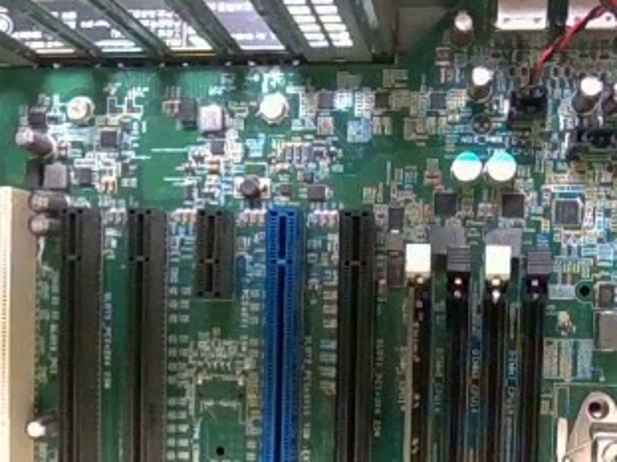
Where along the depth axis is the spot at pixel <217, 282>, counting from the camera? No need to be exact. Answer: 0.22m
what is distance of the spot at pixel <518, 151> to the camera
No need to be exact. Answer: 0.22m
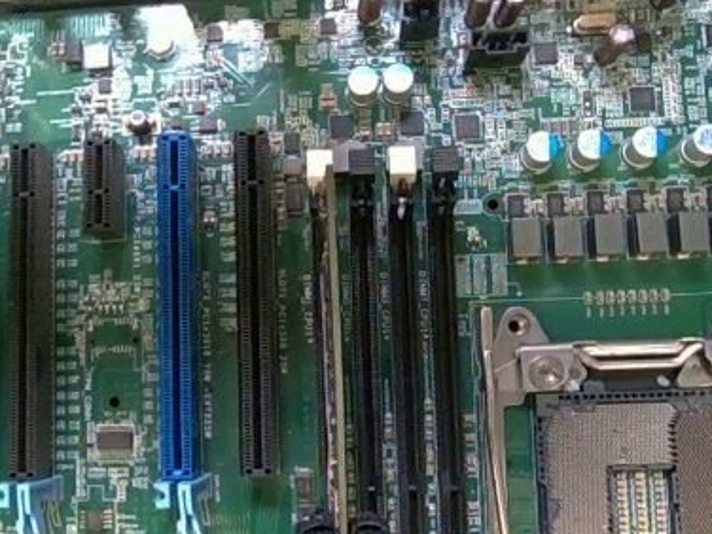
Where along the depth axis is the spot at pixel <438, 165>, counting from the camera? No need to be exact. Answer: 0.19m
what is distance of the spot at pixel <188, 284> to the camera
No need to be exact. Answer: 0.19m
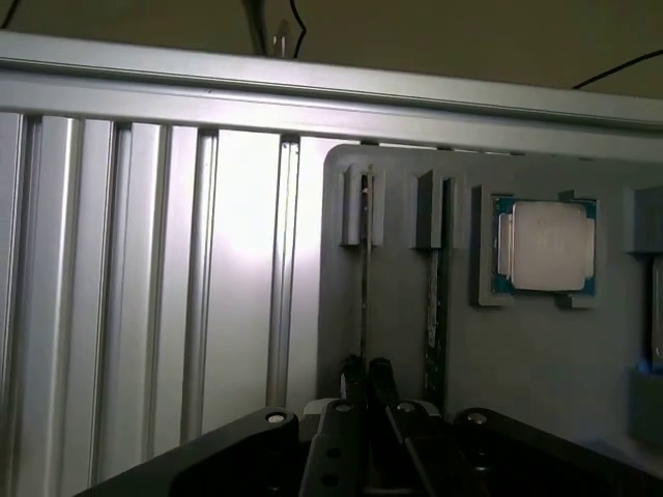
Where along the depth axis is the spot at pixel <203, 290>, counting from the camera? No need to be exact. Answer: 0.19m
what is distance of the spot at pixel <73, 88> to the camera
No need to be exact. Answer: 0.19m
